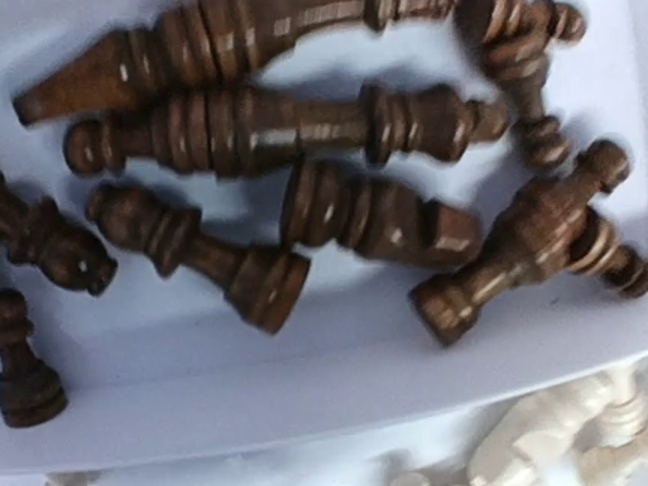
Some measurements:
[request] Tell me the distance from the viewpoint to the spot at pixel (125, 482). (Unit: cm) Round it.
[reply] 11 cm
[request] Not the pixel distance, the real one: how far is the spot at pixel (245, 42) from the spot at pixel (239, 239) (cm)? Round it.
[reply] 4 cm
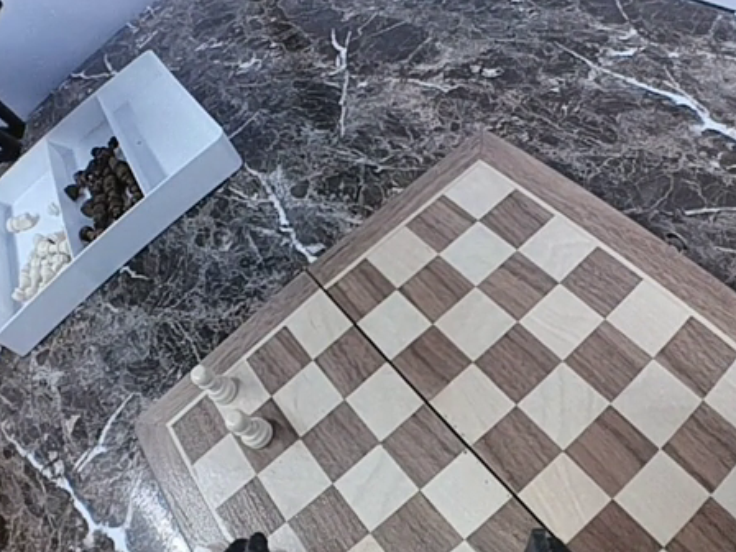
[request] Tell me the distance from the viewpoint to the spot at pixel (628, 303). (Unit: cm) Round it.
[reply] 25 cm
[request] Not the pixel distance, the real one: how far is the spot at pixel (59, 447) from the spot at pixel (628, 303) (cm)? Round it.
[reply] 38 cm
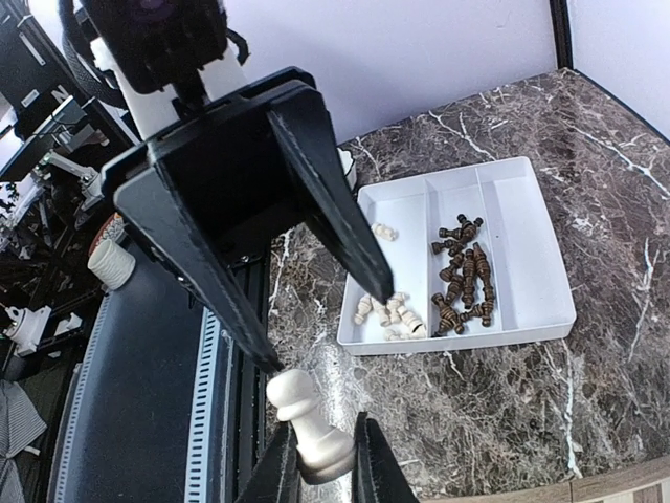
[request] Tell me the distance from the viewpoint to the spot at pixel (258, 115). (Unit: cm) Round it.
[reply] 13 cm
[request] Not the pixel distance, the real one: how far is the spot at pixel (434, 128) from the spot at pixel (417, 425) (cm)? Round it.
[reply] 53 cm
